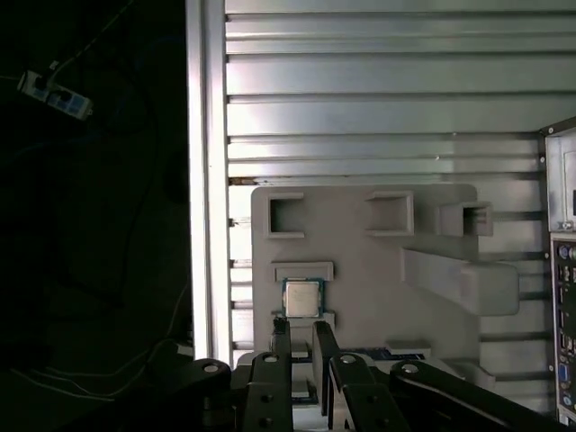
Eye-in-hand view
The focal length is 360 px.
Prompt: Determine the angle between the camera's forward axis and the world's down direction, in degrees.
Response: 1

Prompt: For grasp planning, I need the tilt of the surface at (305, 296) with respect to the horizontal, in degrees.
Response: 2

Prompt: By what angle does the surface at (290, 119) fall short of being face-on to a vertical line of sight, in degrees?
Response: 0

